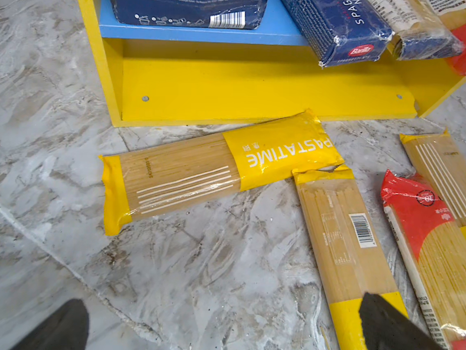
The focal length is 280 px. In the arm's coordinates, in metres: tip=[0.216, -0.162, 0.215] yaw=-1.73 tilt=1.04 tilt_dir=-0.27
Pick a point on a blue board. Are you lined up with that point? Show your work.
Blue board: pixel (278, 31)
Going straight down, the gripper lands at: (183, 337)
Error right in the image: about 0.072 m
Error up in the image: about 0.256 m
Image right, in the arm's axes = (cos(yaw), sin(yaw)) = (cos(-1.73), sin(-1.73)) = (-0.159, -0.987)
Image up, in the arm's axes = (-sin(yaw), cos(yaw)) = (0.987, -0.159)
Move = error right * image right + error up * image up = 0.072 * (-0.159, -0.987) + 0.256 * (0.987, -0.159) = (0.241, -0.112) m
Goal = tip + move = (0.216, -0.162) + (0.241, -0.112) = (0.457, -0.274) m
Length of the move = sqrt(0.241^2 + (-0.112)^2) = 0.266 m
Lined up (within 0.02 m)? 0.266 >= 0.02, so no
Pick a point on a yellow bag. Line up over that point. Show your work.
Yellow bag: pixel (158, 180)
Going straight down, the gripper lands at: (183, 337)
Error right in the image: about -0.040 m
Error up in the image: about 0.142 m
Image right, in the arm's axes = (cos(yaw), sin(yaw)) = (cos(-1.73), sin(-1.73)) = (-0.159, -0.987)
Image up, in the arm's axes = (-sin(yaw), cos(yaw)) = (0.987, -0.159)
Move = error right * image right + error up * image up = -0.040 * (-0.159, -0.987) + 0.142 * (0.987, -0.159) = (0.147, 0.017) m
Goal = tip + move = (0.216, -0.162) + (0.147, 0.017) = (0.363, -0.145) m
Length of the move = sqrt(0.147^2 + 0.017^2) = 0.148 m
Lined up before moving (within 0.02 m)? 0.148 >= 0.02, so no
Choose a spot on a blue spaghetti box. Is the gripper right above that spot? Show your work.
Blue spaghetti box: pixel (338, 21)
Going straight down, the gripper lands at: (183, 337)
Error right in the image: about 0.114 m
Error up in the image: about 0.229 m
Image right, in the arm's axes = (cos(yaw), sin(yaw)) = (cos(-1.73), sin(-1.73)) = (-0.159, -0.987)
Image up, in the arm's axes = (-sin(yaw), cos(yaw)) = (0.987, -0.159)
Move = error right * image right + error up * image up = 0.114 * (-0.159, -0.987) + 0.229 * (0.987, -0.159) = (0.208, -0.149) m
Goal = tip + move = (0.216, -0.162) + (0.208, -0.149) = (0.424, -0.311) m
Length of the move = sqrt(0.208^2 + (-0.149)^2) = 0.256 m
Lined up (within 0.02 m)? 0.256 >= 0.02, so no
